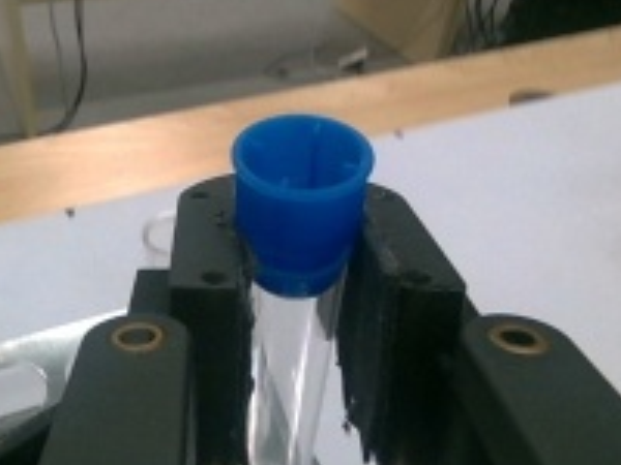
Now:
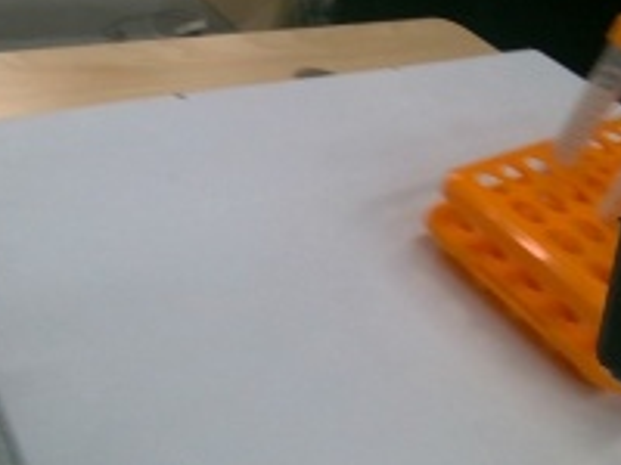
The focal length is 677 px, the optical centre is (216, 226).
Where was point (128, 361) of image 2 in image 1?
hidden
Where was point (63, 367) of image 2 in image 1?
[334, 432]
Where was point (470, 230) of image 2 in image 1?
out of view
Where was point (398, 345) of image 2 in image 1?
out of view
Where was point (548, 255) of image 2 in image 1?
out of view
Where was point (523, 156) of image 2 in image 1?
out of view
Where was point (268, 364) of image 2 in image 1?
hidden
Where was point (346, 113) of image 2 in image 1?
[582, 136]
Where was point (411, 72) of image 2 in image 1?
out of view
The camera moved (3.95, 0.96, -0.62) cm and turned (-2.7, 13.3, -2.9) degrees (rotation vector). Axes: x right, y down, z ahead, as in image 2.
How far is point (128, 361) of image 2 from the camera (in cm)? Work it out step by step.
Match in image 1: hidden, so can't triangulate
Estimated depth ≈ 26.4 cm
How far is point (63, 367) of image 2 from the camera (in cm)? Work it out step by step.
Match in image 1: (334, 432)
Lens distortion: small
Without the rotation = (334, 432) rotated by (2.7, -13.3, 2.9) degrees = (166, 397)
Parallax in x = 166 - 63 = 103 px
Pixels from centre = 166 - 216 = -50 px
Depth = (focal length * move right - pixels from centre * move ahead) / parallax = (677 * 3.95 - (-50) * (-0.62)) / 103 = (2674.15 - 31) / 103 = 2643.15 / 103 = 25.7 cm
